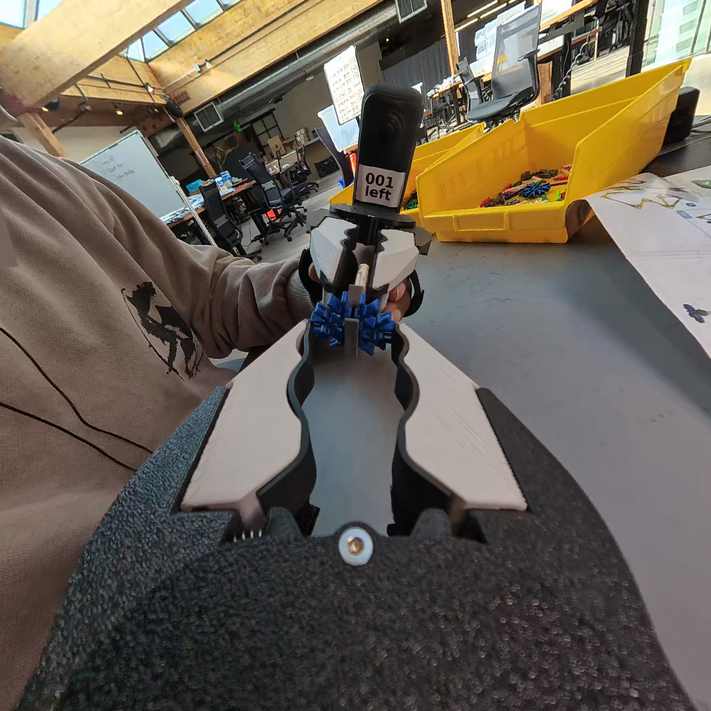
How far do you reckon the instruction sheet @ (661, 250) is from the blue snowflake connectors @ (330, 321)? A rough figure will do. 0.26 m.
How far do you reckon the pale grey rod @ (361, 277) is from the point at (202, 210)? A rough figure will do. 3.82 m.
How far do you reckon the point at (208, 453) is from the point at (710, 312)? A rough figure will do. 0.29 m.
